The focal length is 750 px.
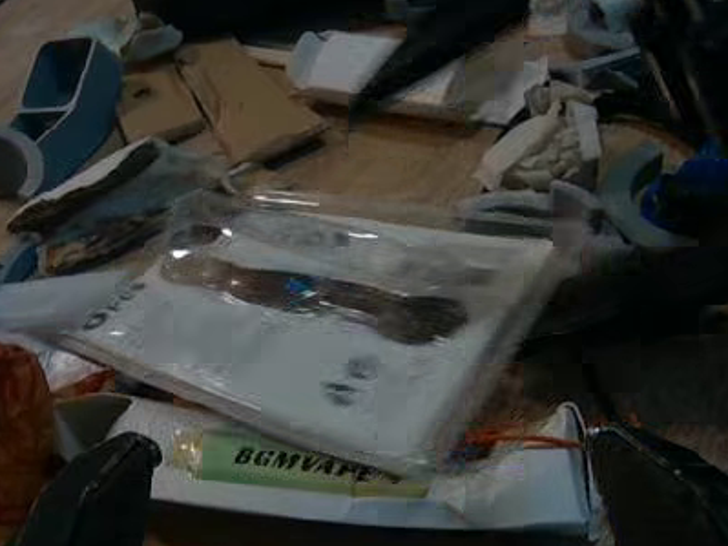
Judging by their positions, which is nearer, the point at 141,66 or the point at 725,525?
the point at 725,525

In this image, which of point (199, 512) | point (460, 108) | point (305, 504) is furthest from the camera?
point (460, 108)

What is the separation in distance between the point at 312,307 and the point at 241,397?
0.041 metres

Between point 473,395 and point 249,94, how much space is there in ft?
0.794

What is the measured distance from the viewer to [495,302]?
223 mm

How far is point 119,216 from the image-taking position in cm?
31.3

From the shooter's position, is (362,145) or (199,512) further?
(362,145)

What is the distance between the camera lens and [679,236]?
0.245 metres

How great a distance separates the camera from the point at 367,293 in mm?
236

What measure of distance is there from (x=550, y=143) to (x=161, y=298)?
15.0cm

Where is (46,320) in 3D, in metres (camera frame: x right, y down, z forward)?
(-0.114, 0.017, 0.257)

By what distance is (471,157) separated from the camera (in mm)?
316

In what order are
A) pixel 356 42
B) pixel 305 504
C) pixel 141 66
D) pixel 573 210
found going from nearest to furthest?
pixel 305 504, pixel 573 210, pixel 356 42, pixel 141 66

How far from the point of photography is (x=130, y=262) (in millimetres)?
295

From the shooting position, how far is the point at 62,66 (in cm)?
40.8

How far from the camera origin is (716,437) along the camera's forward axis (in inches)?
7.86

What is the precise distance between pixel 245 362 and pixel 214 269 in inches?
2.10

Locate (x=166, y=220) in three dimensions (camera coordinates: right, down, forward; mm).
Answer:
(-82, -22, 304)

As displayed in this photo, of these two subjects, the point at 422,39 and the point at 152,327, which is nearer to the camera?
the point at 422,39

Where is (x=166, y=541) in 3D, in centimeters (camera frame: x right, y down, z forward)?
(-5.7, 7.7, 20.5)

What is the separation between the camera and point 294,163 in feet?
1.117

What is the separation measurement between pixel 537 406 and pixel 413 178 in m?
0.126

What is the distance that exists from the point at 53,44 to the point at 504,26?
308 millimetres
